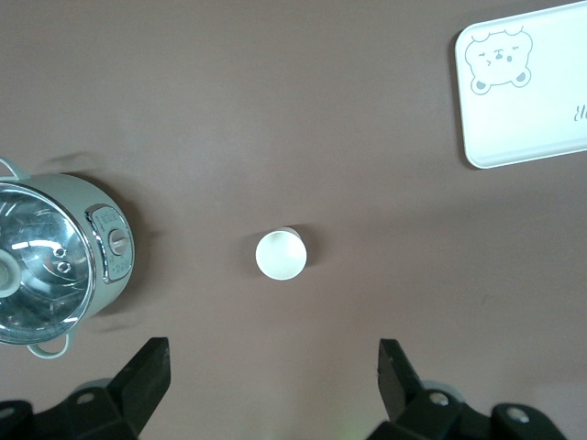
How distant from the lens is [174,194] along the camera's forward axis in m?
0.612

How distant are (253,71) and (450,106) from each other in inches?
12.72

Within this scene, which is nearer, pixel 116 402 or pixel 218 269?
pixel 116 402

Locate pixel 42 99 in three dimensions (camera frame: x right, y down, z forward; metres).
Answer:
(-0.424, -0.208, 0.588)

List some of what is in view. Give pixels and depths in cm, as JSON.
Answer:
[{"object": "cup", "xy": [280, 253], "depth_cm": 54.4}]

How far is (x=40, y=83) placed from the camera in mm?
584

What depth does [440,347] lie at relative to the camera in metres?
0.647

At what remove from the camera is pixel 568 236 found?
0.602 meters

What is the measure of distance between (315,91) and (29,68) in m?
0.470

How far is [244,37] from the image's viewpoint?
22.09 inches

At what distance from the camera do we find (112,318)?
65.8cm

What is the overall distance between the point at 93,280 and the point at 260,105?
14.41 inches

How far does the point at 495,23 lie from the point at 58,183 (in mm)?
710

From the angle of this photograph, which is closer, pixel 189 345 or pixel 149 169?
pixel 149 169

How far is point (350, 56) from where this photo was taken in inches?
22.10

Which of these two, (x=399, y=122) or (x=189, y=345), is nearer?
(x=399, y=122)

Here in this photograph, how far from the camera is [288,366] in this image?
66.3 centimetres

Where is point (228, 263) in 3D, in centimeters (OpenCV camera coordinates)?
(-12.0, 7.0, 63.1)
